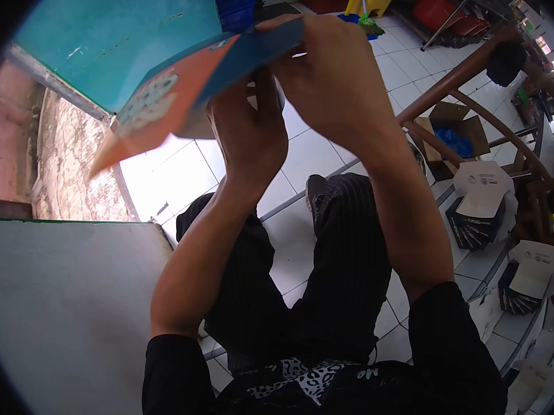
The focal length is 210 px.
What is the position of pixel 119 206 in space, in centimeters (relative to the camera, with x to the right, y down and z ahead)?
(-181.1, -2.7, 193.8)

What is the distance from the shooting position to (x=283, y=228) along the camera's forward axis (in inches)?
31.14

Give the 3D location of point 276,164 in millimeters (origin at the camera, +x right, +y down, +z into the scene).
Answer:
(-1, -42, 206)

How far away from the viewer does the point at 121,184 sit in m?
1.09

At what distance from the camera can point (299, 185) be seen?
41.82 inches

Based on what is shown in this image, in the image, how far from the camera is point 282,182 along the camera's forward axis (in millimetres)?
1030

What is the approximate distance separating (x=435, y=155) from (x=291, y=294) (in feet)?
3.16

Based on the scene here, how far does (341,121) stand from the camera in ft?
0.41

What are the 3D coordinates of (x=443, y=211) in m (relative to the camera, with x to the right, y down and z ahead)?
(0.615, 0.013, 0.611)

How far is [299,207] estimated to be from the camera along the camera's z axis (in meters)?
0.81

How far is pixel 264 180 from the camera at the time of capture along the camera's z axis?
0.21 m

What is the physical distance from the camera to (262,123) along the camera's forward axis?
0.582ft

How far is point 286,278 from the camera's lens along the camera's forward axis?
0.76m
